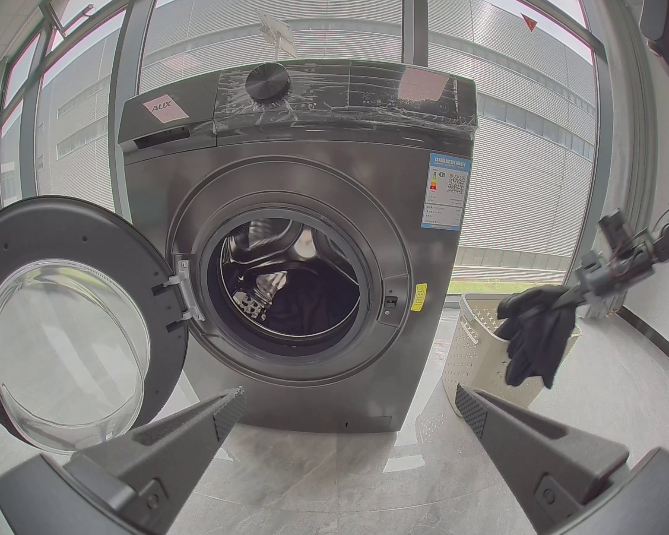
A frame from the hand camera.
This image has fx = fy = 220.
Let me know the depth of point <466, 257>. (Unit: inches)
Answer: ~46.7 in
Estimate how far point <383, 447> lies from the beige laundry basket seen at <475, 344> in the physical scene. (Unit: inches)
Answer: ~15.3 in
Of point <299, 346> and point <282, 431>, which has the smaller depth?
Answer: point <299, 346>
For this image, determine the depth of the beige laundry basket seen at <475, 344>. (Unit: inches)
Answer: ~20.5 in
What depth would a depth sensor at the camera report for point <345, 73>? (Unit: inches)
Answer: ~9.7 in
I wonder if point <484, 198> is further away from the camera than point <383, 447>. True or false?
Answer: true
